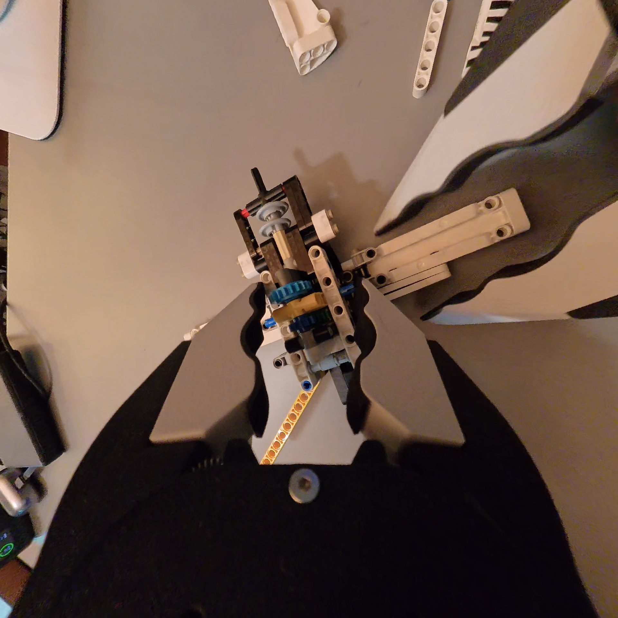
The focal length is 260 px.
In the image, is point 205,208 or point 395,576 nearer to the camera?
point 395,576

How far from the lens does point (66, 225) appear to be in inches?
9.20

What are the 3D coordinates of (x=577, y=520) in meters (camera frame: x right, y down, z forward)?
(0.165, 0.131, 0.160)

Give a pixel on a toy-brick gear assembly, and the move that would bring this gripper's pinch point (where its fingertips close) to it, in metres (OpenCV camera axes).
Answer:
[301,284], offset (-0.004, 0.003, -0.030)

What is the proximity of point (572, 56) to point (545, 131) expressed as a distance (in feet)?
0.055

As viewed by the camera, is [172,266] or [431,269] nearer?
[431,269]

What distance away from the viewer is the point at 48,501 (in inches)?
12.85

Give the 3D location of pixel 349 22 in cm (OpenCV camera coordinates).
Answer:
(2.3, -16.1, 14.6)

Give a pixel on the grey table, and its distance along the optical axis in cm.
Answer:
(167, 200), 20.0 cm

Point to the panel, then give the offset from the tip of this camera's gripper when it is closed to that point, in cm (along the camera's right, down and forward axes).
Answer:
[444, 234], offset (7.7, -2.8, -0.6)

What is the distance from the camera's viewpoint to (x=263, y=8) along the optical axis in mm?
157

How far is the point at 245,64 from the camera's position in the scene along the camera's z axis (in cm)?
16.6

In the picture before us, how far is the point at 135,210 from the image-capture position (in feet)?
0.689

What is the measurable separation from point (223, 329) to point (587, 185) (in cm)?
18.9

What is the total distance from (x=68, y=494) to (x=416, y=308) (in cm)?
16.6

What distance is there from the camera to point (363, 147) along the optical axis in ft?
0.511

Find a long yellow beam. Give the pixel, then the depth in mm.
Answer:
(287,425), 198 mm

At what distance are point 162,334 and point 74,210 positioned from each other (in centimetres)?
13.4

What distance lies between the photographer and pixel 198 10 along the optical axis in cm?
16.7

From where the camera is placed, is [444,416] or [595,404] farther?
[595,404]

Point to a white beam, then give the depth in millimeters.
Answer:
(426, 50), 137 millimeters

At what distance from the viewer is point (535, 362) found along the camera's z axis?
0.496ft

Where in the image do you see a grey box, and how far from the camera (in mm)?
(20, 401), 265 mm
